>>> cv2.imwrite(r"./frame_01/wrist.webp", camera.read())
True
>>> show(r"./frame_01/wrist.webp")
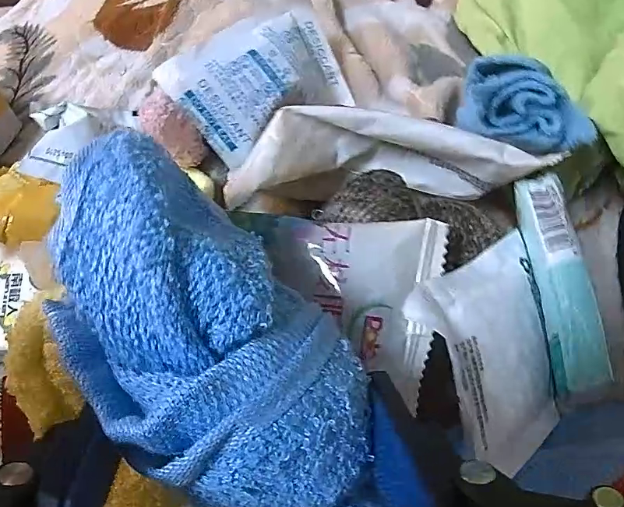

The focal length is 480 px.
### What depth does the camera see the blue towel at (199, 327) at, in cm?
9.2

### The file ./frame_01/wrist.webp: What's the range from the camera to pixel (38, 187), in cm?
19.3

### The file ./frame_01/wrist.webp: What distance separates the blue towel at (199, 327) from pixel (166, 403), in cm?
1.6

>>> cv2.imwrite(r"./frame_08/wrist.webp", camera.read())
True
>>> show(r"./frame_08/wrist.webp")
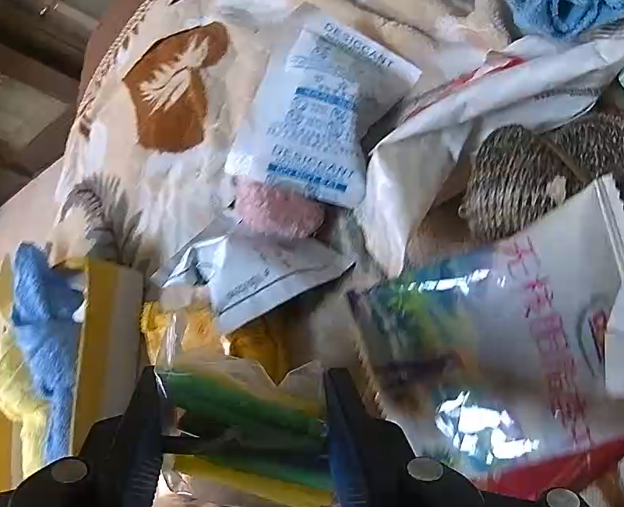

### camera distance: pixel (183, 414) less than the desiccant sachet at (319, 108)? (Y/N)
Y

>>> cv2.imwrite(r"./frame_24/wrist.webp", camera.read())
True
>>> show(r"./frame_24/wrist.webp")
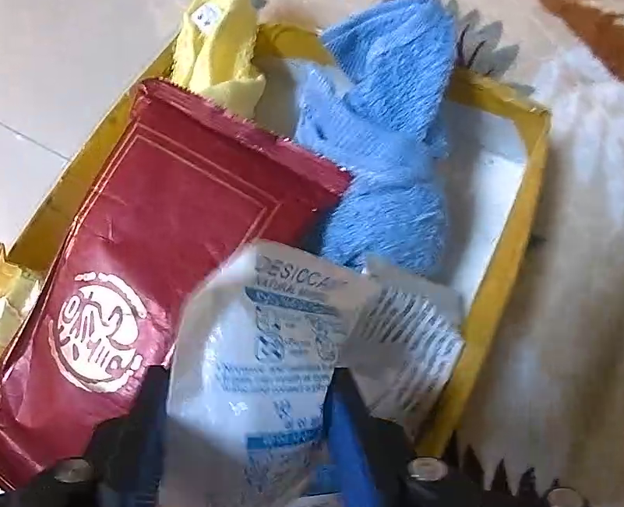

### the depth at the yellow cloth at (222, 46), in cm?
19.4

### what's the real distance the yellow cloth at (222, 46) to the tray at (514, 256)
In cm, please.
14.6

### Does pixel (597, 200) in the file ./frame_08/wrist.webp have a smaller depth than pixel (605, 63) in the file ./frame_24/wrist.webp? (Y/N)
Y

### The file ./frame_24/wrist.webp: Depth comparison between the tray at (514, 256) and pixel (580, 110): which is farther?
pixel (580, 110)

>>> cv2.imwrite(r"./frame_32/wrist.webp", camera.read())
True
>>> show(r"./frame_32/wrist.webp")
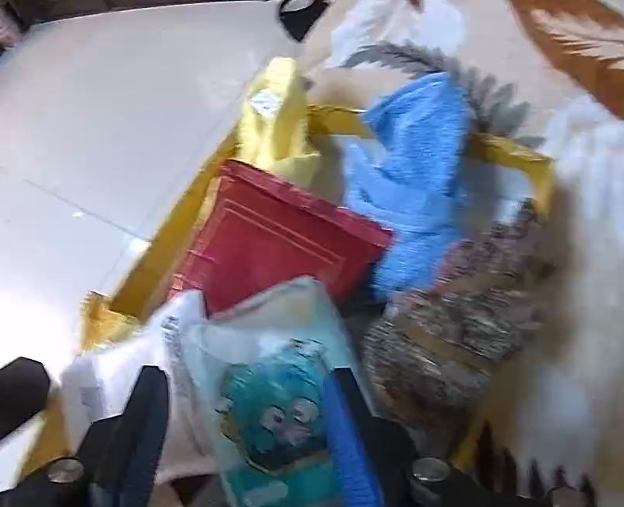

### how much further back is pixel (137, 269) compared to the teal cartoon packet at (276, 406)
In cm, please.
10.4

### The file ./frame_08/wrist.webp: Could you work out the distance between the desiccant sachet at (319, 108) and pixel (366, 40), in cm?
5.0

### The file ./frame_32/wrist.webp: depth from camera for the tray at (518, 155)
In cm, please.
20.9

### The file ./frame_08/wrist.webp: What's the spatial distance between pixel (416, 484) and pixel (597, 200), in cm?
8.4

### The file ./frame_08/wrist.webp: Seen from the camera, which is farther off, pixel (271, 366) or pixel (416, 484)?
pixel (271, 366)

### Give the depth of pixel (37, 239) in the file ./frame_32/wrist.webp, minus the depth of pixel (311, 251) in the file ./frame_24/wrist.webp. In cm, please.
88.9

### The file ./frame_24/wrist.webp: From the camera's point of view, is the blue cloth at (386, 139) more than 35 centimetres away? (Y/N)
N

